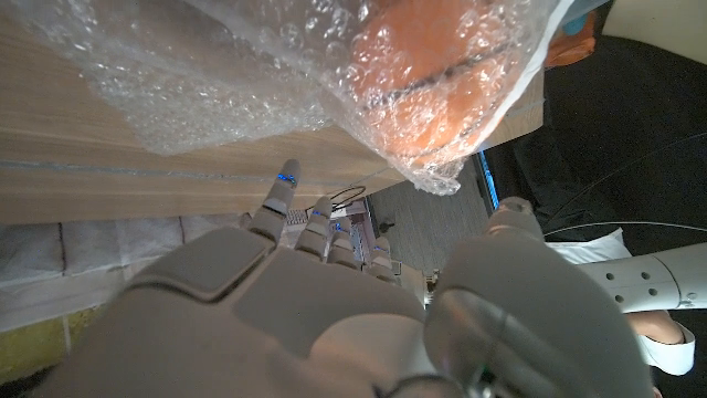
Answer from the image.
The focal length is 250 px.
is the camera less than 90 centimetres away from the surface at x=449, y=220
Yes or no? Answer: No
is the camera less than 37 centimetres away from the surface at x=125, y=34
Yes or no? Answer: Yes
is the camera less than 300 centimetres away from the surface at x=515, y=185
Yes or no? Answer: Yes
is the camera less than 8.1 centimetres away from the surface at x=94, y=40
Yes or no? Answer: No
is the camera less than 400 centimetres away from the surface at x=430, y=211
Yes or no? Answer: Yes
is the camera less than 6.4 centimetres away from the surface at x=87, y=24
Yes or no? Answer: No
